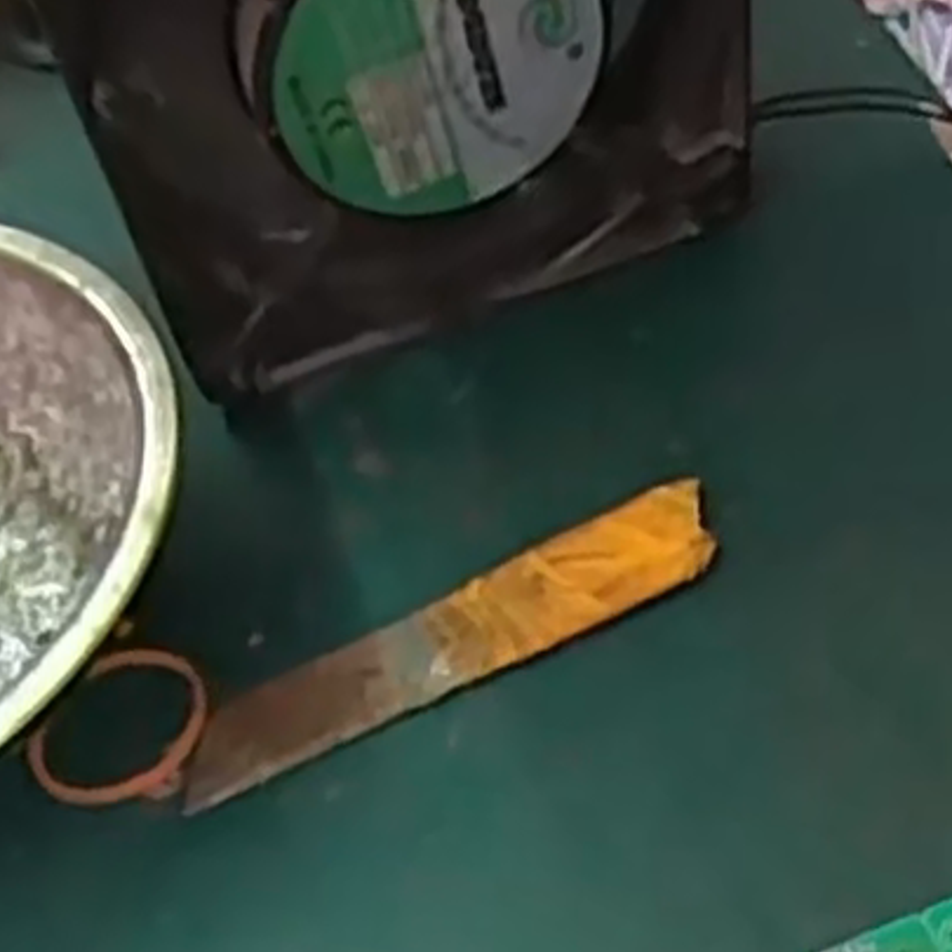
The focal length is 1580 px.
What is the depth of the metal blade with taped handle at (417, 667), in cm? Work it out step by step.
Edges: (185, 778), (706, 519)
Physical span ~ 10.3 cm
Span in the image = sqrt((706 - 185)**2 + (778 - 519)**2) = 582 px
Depth = focal length * physical span / span in the image = 1580 * 10.3 / 582 = 28.0 cm
